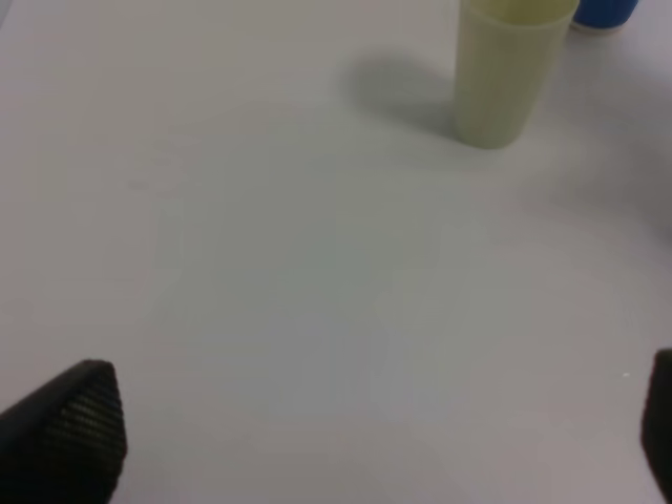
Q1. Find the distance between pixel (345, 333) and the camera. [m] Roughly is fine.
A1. ~0.37 m

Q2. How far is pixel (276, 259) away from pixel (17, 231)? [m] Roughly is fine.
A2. ~0.17 m

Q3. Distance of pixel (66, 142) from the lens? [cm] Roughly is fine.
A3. ~46 cm

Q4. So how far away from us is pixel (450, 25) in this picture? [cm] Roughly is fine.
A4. ~54 cm

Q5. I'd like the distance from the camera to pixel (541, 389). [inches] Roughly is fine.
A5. ~14 in

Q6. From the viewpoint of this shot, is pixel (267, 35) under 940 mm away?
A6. yep

